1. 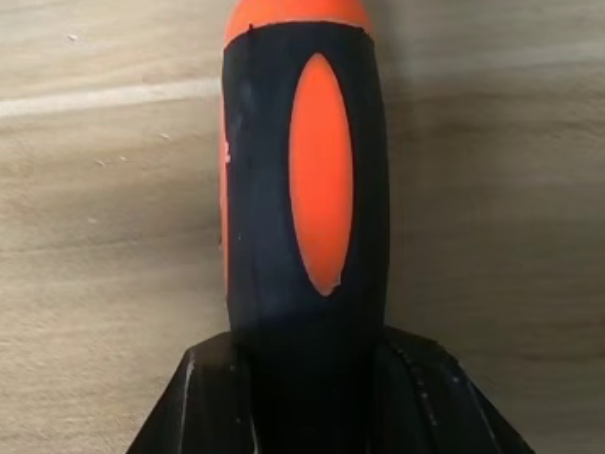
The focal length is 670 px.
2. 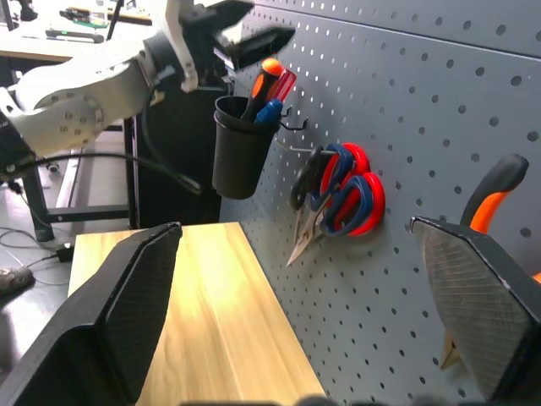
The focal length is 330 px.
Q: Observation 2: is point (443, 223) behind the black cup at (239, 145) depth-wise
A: No.
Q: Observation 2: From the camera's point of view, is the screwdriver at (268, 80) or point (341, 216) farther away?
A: The screwdriver at (268, 80).
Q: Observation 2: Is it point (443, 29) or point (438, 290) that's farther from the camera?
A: Point (443, 29).
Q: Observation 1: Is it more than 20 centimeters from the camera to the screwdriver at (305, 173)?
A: No.
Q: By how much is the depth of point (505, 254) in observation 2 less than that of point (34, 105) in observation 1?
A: 4.6 centimeters.
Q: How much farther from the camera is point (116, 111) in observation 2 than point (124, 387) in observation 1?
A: 18.7 centimeters.
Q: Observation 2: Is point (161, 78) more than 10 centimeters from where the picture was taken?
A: Yes.
